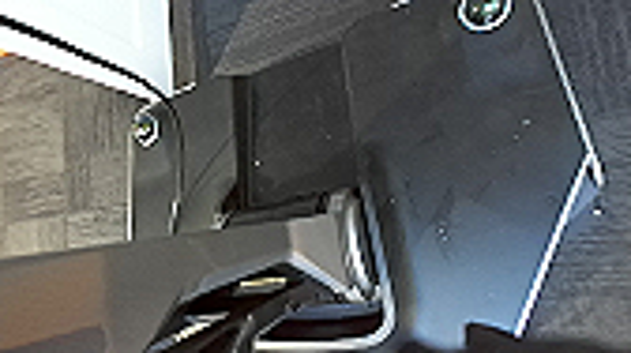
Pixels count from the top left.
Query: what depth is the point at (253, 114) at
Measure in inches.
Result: About 22.0 inches.
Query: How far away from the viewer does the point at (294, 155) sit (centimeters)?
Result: About 50.2 centimeters.
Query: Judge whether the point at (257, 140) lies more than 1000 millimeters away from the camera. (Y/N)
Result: N.
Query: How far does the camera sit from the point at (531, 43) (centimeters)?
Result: About 37.3 centimeters.
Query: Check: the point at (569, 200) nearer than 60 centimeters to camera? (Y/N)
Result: Y.
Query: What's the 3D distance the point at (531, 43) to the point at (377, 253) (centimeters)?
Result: About 29.9 centimeters.
